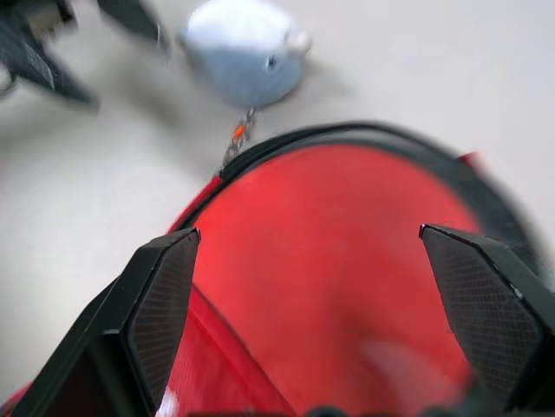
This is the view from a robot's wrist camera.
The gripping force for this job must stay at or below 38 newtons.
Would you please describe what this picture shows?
A red item with black trim lies on a pale surface beside a blue-grey and white animal-shaped charm, with two dark gripper fingers in the foreground and a blurry dark object at the top left.
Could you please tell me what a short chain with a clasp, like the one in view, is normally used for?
Attaching one thing to another
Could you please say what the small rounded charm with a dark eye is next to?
The charm is next to the black-edged end of a red item.
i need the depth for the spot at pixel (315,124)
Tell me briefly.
The depth of the spot at pixel (315,124) is 230 mm.
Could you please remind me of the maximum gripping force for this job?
The maximum gripping force is 38 newtons.
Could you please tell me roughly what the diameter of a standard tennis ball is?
About 6.7 centimetres
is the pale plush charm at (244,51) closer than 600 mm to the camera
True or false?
true
